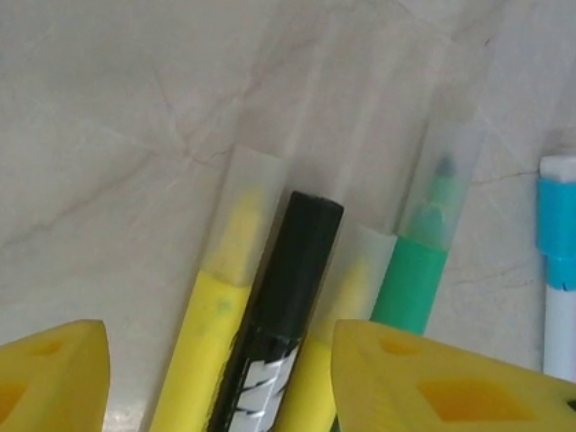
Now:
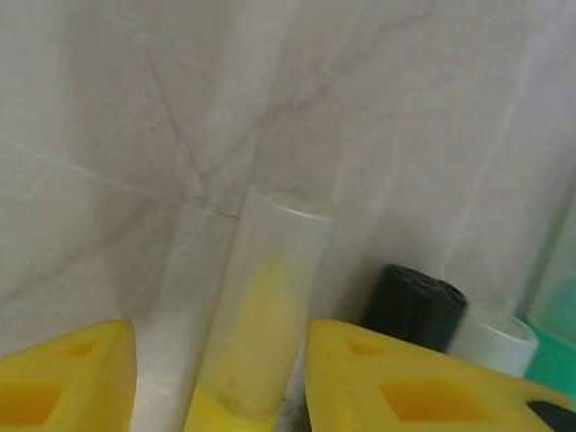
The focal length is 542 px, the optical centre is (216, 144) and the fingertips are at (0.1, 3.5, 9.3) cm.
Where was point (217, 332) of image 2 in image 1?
[215, 234]
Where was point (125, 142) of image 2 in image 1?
[138, 115]
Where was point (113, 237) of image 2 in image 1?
[129, 176]
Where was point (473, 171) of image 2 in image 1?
[354, 134]
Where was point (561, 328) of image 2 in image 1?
[413, 232]
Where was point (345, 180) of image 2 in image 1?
[274, 140]
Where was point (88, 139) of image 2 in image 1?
[115, 113]
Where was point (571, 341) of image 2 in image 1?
[419, 240]
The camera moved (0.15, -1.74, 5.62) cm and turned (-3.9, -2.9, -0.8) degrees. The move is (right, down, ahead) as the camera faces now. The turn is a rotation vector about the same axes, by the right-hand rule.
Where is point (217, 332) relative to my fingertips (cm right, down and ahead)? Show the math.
Match in image 1: (215, 234)
Lens distortion: small
Corrected for the turn = (215, 234) rotated by (3.9, 2.9, 0.8) degrees = (241, 197)
Disparity in y = 197 - 332 = -135 px
Pixels from centre = 197 - 144 = 53 px
Depth = (focal length * move down - pixels from centre * move ahead) / disparity = (542 * (-1.74) - 53 * 5.62) / (-135) = (-943.08 - 297.86) / (-135) = -1240.94 / (-135) = 9.2 cm
Right of the camera = (x - centre x) * depth / focal length = (217 - 216) * 9.2 / 542 = 0.0 cm
Down from the camera = (y - centre y) * depth / focal length = (332 - 144) * 9.2 / 542 = 3.2 cm
From the fingertips = (right, down, depth) - fingertips = (0.0, 3.2, 9.2) - (0.1, 3.5, 9.3) = (-0.1, -0.3, -0.1) cm
Between the fingers? yes
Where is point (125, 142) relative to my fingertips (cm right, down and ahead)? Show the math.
Match in image 1: (138, 115)
Lens distortion: small
Corrected for the turn = (138, 115) rotated by (3.9, 2.9, 0.8) degrees = (166, 77)
Disparity in y = 77 - 142 = -65 px
Pixels from centre = 77 - 144 = -67 px
Depth = (focal length * move down - pixels from centre * move ahead) / disparity = (542 * (-1.74) - (-67) * 5.62) / (-65) = (-943.08 - (-376.54)) / (-65) = -566.54 / (-65) = 8.7 cm
Right of the camera = (x - centre x) * depth / focal length = (125 - 216) * 8.7 / 542 = -1.5 cm
Down from the camera = (y - centre y) * depth / focal length = (142 - 144) * 8.7 / 542 = 0.0 cm
From the fingertips = (right, down, depth) - fingertips = (-1.5, 0.0, 8.7) - (0.1, 3.5, 9.3) = (-1.6, -3.5, -0.6) cm
Between the fingers? no
